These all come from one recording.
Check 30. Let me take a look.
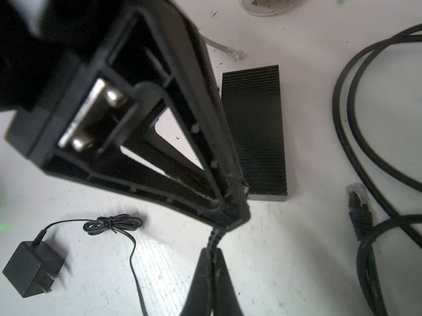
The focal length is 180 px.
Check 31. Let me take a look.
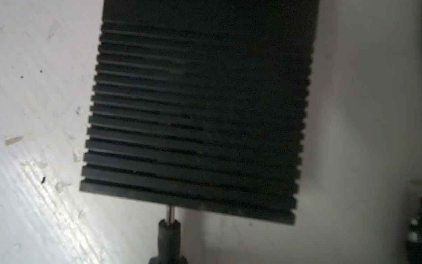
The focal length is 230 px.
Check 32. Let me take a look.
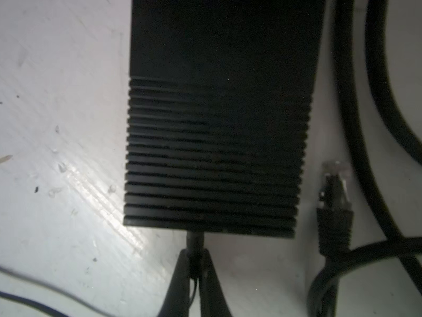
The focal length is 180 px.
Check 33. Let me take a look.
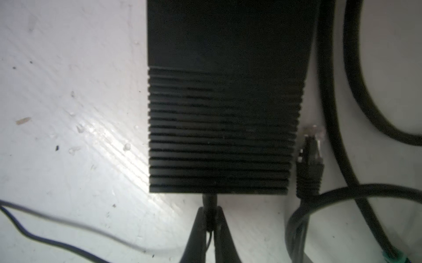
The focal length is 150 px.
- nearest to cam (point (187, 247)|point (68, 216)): point (187, 247)
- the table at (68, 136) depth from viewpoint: 0.09 m
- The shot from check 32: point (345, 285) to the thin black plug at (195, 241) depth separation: 0.02 m
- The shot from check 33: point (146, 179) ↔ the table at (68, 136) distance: 0.05 m
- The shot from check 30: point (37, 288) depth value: 0.20 m
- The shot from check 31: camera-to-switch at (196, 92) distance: 0.07 m
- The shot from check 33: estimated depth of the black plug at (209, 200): 0.09 m
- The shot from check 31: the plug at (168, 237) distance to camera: 0.08 m
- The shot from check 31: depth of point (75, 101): 0.09 m
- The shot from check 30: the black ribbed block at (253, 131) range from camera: 0.18 m
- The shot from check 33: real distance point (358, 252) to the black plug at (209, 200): 0.14 m
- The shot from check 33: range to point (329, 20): 0.08 m
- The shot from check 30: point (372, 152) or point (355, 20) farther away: point (355, 20)
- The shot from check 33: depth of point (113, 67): 0.08 m
